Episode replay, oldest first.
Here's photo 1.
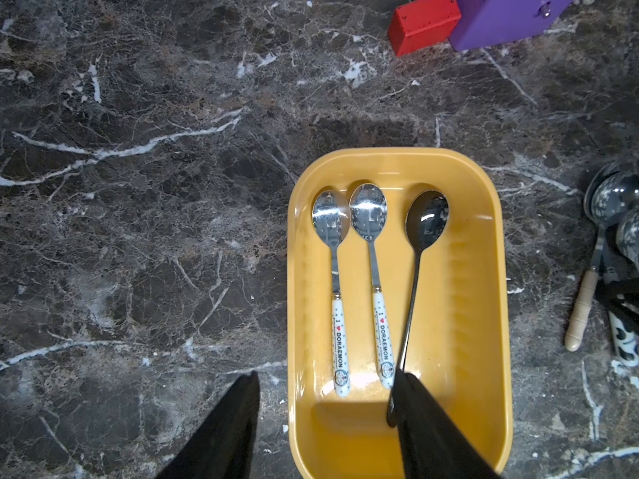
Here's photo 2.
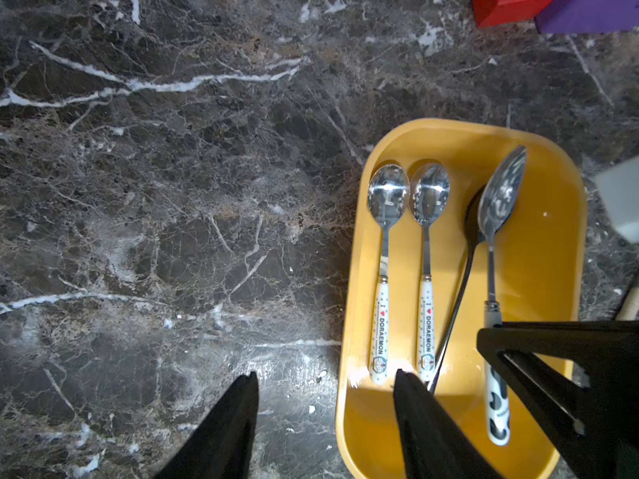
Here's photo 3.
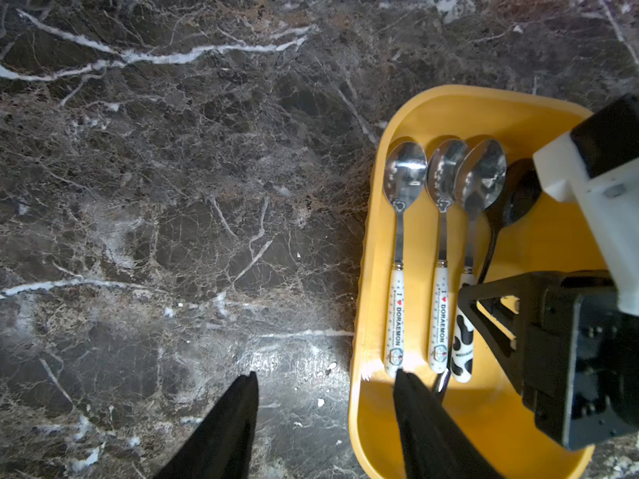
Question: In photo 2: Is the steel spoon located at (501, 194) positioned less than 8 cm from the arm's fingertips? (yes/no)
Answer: no

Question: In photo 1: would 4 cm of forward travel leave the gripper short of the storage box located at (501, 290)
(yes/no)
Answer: yes

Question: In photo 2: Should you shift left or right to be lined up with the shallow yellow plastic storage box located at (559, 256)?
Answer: right

